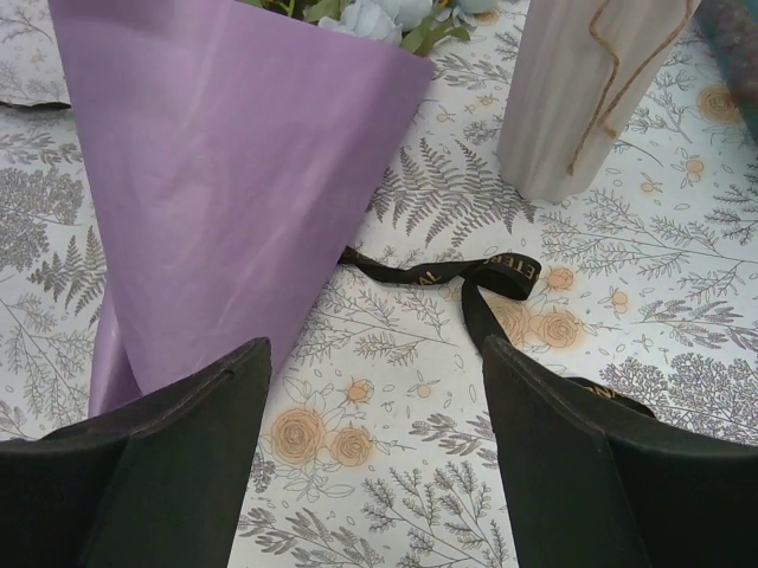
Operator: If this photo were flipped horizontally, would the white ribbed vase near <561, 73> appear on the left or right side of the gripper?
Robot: left
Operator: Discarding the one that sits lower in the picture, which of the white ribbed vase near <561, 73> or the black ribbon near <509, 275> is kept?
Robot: the white ribbed vase
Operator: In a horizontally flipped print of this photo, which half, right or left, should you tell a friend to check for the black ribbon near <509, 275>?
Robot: left
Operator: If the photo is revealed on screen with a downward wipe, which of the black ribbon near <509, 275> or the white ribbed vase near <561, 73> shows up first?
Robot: the white ribbed vase
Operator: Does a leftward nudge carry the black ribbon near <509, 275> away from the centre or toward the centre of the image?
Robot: toward the centre
